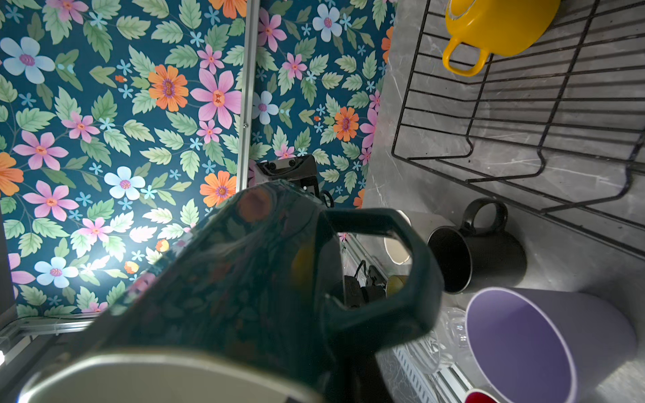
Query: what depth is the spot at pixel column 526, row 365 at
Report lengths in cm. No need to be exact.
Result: approx. 21 cm
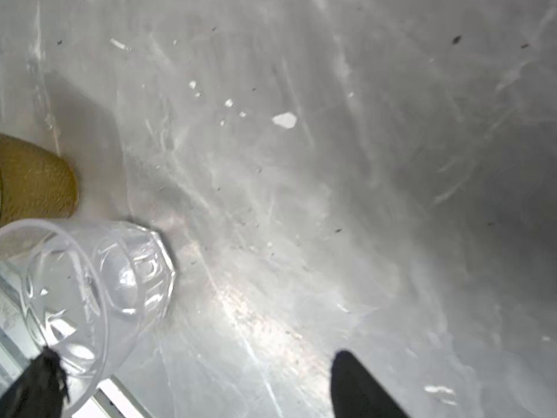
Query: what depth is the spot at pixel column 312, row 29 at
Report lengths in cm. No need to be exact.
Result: approx. 23 cm
